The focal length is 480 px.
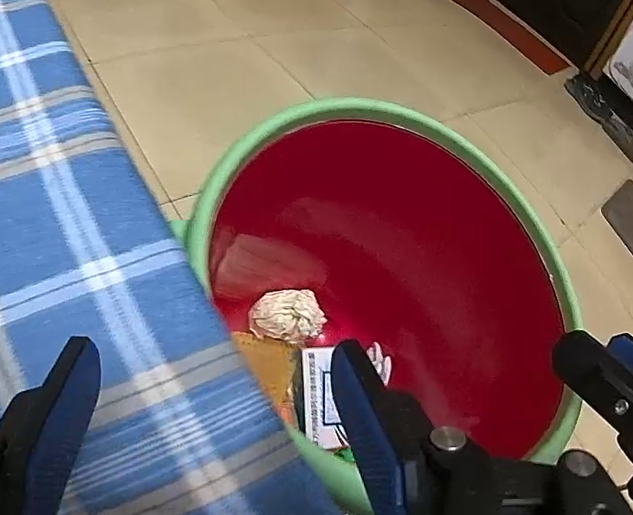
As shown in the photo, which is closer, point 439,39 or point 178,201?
point 178,201

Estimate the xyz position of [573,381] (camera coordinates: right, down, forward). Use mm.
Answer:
(96, 45, 152)

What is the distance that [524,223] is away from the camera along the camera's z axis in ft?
1.014

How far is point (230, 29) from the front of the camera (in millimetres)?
1308

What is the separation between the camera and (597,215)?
1.394 meters

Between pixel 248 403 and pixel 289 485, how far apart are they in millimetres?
32

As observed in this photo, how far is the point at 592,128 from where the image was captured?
1800 millimetres

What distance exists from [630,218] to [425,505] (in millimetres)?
1823

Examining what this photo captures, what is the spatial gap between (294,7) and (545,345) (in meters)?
1.557

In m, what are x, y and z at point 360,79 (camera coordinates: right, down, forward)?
(0.147, -0.525, 1.353)

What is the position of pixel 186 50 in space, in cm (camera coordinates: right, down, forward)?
(-34.1, -56.9, 118.5)

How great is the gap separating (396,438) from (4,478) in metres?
0.070

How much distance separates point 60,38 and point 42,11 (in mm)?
40

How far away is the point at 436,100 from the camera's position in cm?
142.5

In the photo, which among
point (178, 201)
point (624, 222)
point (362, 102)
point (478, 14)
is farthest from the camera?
point (478, 14)

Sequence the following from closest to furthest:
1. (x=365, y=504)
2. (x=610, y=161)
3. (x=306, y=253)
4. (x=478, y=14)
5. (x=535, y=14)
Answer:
(x=365, y=504) → (x=306, y=253) → (x=610, y=161) → (x=478, y=14) → (x=535, y=14)

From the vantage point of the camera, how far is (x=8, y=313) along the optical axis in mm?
142

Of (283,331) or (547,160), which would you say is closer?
(283,331)

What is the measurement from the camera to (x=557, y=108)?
5.780 ft

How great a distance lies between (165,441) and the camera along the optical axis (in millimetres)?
141

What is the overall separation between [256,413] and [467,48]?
1.980 meters

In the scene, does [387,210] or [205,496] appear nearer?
[205,496]

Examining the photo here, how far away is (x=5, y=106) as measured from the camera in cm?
18.9
